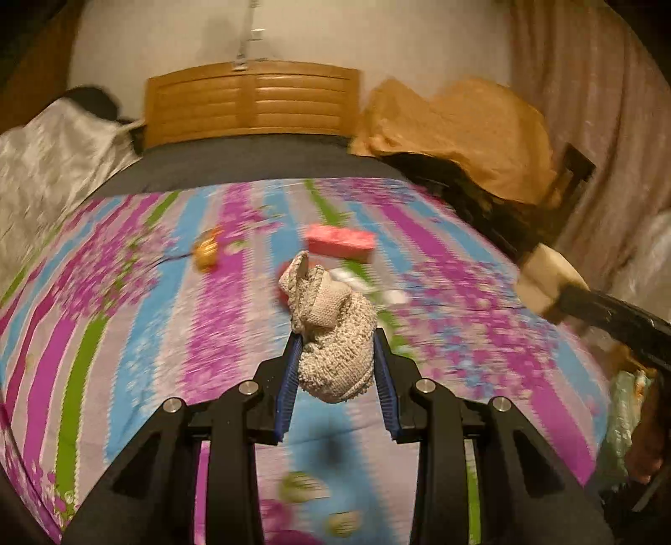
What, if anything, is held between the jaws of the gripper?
A bundled beige knitted item.
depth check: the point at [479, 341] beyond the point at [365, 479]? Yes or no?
Yes.
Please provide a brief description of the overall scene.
The photo shows a bedroom in which a gripper is positioned above a bed with a colourful cover and a wooden headboard. Several small objects are scattered across the bed, and a second dark device is visible at the right. Draped coverings and a curtain appear in the background.
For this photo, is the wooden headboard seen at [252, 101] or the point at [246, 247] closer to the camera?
The point at [246, 247].
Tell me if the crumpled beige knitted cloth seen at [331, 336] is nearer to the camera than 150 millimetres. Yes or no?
Yes.
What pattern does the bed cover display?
The bed cover displays multicoloured stripes overlaid with floral motifs.
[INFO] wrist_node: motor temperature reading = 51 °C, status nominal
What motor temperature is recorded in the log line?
The recorded motor temperature is 51 °C.
